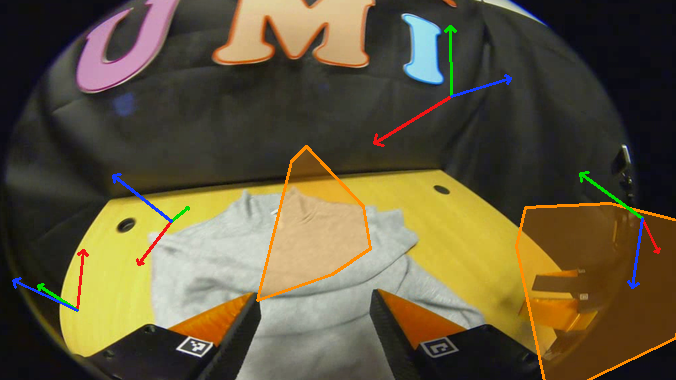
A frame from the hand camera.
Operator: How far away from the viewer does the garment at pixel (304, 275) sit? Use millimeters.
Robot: 275mm
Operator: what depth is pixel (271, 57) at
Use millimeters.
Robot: 332mm
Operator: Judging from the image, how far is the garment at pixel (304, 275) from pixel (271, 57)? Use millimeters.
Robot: 448mm
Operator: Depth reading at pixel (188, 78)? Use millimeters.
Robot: 282mm
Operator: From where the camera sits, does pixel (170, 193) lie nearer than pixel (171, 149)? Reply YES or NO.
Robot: NO
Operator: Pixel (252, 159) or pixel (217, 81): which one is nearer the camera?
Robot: pixel (217, 81)
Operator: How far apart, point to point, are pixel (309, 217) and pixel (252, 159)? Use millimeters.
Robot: 201mm
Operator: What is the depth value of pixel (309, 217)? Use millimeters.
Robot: 389mm
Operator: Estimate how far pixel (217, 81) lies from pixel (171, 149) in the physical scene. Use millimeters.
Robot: 191mm
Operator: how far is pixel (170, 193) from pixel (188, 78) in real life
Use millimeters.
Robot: 309mm
